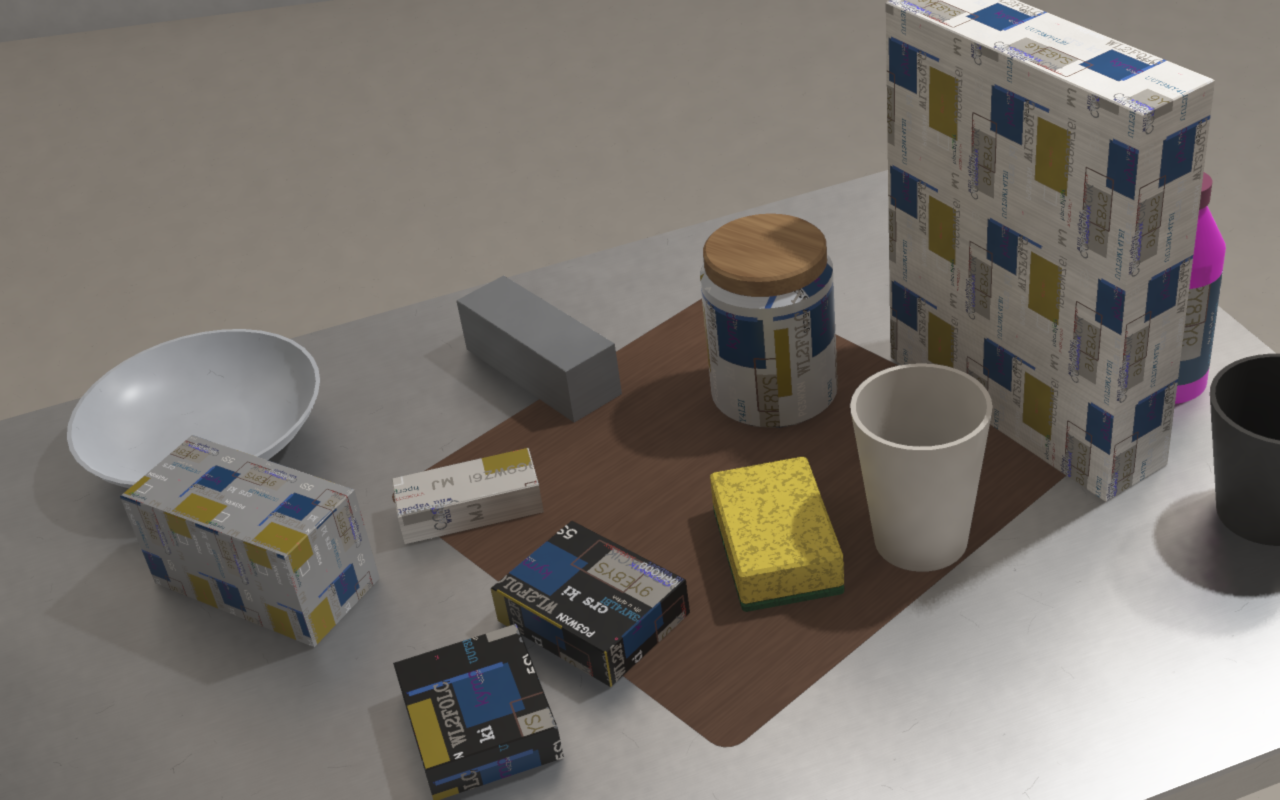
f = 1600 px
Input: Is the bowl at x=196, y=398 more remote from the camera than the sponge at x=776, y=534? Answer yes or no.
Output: Yes
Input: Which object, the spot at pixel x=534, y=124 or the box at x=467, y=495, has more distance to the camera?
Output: spot at pixel x=534, y=124
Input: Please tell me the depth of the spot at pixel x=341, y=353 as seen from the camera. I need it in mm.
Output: 1197
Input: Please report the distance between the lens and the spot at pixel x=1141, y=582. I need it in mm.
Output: 925
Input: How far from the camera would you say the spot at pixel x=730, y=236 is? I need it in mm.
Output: 1039
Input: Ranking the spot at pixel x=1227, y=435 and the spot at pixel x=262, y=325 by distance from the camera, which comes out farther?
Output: spot at pixel x=262, y=325
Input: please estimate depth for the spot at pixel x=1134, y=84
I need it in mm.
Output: 845
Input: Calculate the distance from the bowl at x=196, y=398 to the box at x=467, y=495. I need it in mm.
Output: 267
